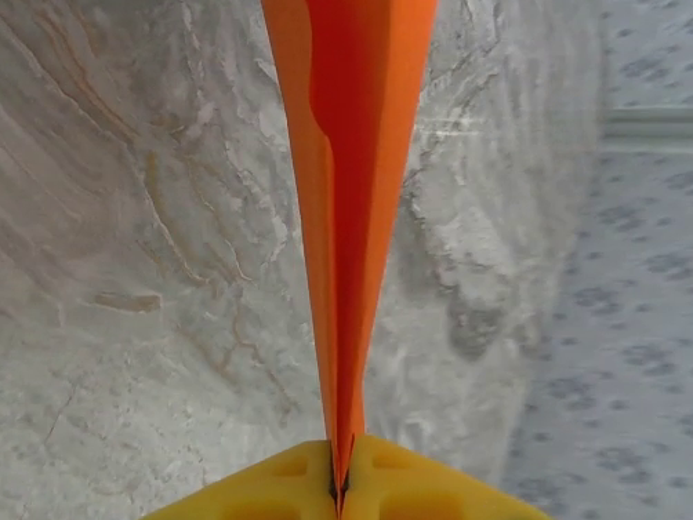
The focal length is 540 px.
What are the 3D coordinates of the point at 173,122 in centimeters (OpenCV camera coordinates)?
(-5.9, -4.7, 18.1)

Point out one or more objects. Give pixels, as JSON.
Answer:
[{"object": "orange paper plane", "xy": [352, 138]}]

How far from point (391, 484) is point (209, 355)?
0.491 feet

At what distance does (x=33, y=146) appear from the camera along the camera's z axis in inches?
5.79

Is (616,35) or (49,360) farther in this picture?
(616,35)

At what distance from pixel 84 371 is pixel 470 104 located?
0.944 feet

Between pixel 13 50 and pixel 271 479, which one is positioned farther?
pixel 13 50

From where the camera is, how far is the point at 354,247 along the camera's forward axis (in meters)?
0.075

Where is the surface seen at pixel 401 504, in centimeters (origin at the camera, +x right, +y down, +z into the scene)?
(0.7, 3.2, 7.1)

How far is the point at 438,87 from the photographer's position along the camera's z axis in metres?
0.322

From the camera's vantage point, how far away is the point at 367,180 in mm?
75

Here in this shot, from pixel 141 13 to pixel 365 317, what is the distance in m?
0.142

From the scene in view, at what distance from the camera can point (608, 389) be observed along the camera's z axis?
0.587 metres

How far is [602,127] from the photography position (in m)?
0.657

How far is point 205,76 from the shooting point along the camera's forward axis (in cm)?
18.9

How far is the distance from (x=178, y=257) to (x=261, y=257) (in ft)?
0.136

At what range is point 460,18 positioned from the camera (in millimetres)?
331
